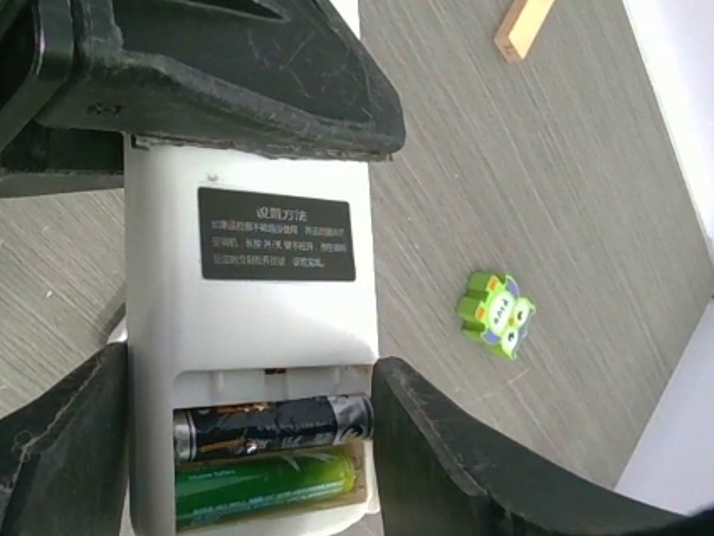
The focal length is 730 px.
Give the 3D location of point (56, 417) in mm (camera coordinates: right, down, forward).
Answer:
(-43, 21, 98)

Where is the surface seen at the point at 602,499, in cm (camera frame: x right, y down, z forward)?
(2.5, 2.4, 7.8)

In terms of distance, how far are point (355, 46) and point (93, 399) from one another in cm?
8.6

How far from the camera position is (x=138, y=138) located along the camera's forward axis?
0.402 ft

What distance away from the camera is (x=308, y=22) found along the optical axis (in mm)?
140

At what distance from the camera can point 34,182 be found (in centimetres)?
13.5

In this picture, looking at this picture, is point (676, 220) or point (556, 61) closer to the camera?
point (556, 61)

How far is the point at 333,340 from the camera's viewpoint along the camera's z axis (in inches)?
5.74

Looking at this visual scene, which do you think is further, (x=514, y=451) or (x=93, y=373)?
(x=93, y=373)

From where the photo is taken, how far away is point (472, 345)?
0.586m

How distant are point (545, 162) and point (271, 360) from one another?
529 millimetres

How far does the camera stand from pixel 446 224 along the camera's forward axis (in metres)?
0.546

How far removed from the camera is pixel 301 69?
0.449 feet

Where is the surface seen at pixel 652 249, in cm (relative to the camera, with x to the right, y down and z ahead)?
(29.6, -1.8, 77.6)

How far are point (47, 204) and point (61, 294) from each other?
0.045 metres

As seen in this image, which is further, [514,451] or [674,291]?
[674,291]

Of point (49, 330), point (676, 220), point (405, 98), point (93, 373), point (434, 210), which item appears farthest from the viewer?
point (676, 220)

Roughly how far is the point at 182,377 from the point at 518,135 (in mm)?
511

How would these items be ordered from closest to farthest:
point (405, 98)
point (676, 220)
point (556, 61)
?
point (405, 98) → point (556, 61) → point (676, 220)

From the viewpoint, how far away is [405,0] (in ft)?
1.618

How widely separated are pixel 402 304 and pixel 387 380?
0.393m

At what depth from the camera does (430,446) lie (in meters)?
0.098
